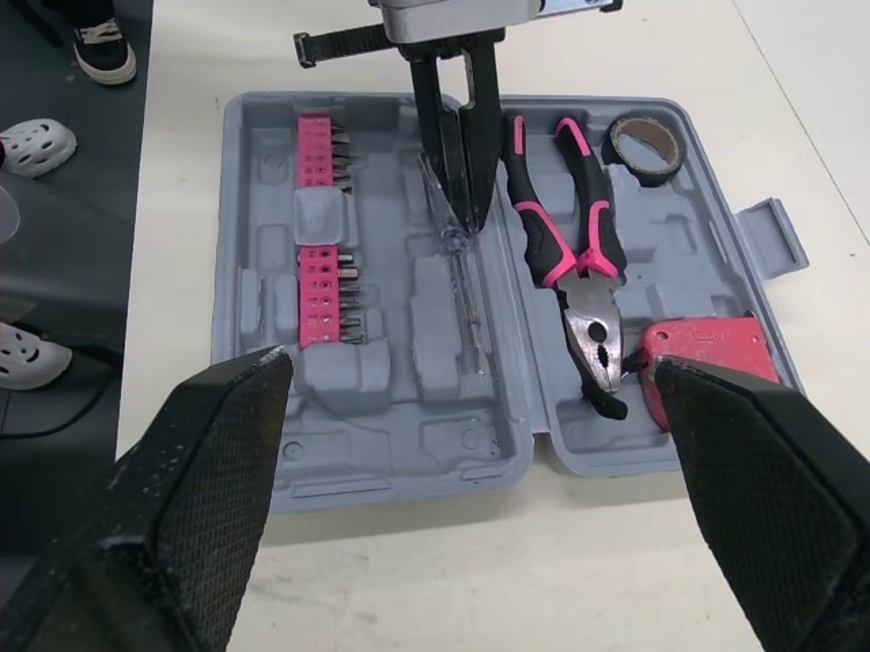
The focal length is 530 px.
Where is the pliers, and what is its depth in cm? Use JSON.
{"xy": [585, 279], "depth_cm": 24.5}
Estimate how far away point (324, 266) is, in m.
0.23
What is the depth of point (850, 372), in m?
0.26
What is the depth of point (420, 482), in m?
0.20
